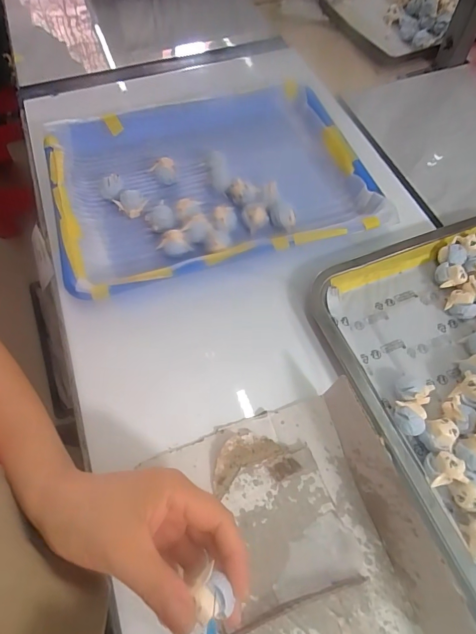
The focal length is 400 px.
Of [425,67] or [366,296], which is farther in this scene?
[425,67]

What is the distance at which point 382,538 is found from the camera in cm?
28.4

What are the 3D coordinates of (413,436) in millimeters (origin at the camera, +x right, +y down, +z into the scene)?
(142, 96, 320)

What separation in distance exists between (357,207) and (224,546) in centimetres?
35.1

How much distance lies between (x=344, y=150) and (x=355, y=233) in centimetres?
11.6

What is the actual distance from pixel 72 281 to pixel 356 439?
0.28m

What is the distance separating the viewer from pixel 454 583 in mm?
236

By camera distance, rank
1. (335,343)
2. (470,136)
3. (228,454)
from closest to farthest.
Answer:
1. (228,454)
2. (335,343)
3. (470,136)

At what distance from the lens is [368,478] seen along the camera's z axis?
0.962ft

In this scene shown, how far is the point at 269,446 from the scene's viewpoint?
31.8 centimetres

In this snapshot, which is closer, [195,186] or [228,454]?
[228,454]

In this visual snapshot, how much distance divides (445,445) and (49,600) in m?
0.28

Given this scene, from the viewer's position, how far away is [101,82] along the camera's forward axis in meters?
0.55

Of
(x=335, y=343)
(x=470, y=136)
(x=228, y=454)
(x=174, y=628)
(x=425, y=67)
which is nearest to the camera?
(x=174, y=628)

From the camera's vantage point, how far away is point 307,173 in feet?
1.53

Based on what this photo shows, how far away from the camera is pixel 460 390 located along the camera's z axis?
0.33 meters

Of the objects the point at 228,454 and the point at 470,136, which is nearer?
the point at 228,454

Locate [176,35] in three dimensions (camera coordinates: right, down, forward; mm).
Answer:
(-143, -659, 929)

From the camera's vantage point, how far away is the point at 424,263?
411mm

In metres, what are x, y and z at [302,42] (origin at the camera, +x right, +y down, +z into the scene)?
(0.113, -0.482, 0.696)

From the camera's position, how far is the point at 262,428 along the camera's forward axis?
32.9cm

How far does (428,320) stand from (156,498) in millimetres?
291

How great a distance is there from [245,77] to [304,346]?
47.2 centimetres
